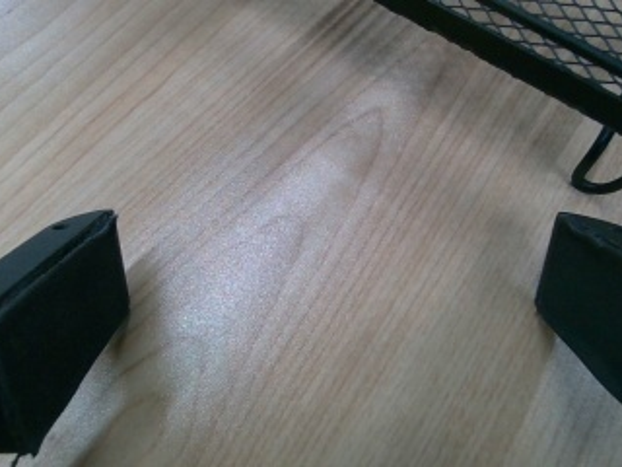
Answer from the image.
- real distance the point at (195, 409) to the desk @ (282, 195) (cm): 6.6
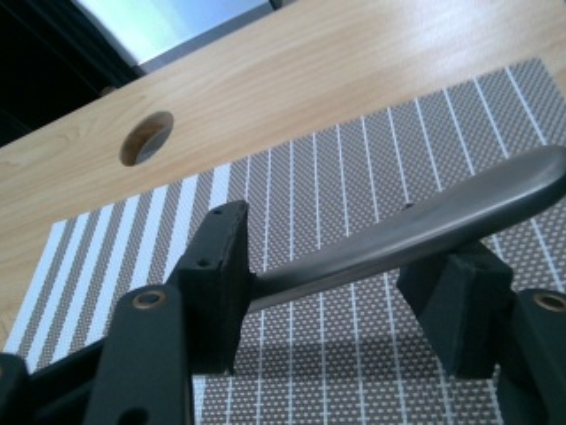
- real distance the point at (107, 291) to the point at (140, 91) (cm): 18.0
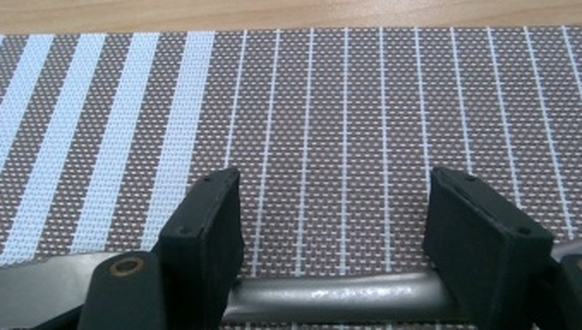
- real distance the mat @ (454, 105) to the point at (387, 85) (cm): 2.2
